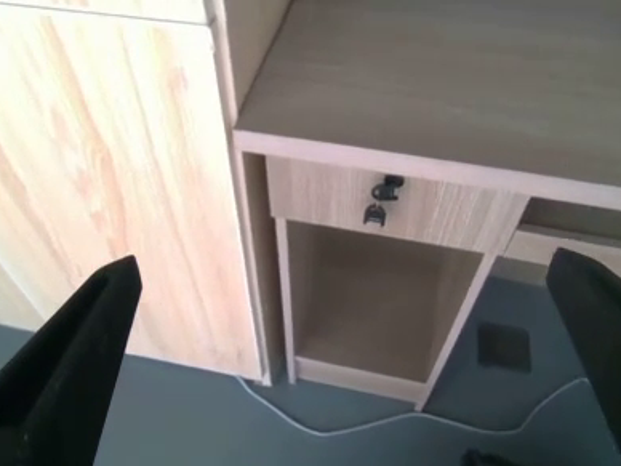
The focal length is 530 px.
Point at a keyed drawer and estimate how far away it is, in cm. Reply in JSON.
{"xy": [429, 212], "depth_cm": 61.8}
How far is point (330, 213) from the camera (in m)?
0.654
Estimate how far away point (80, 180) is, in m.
0.691
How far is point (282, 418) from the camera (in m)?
1.135
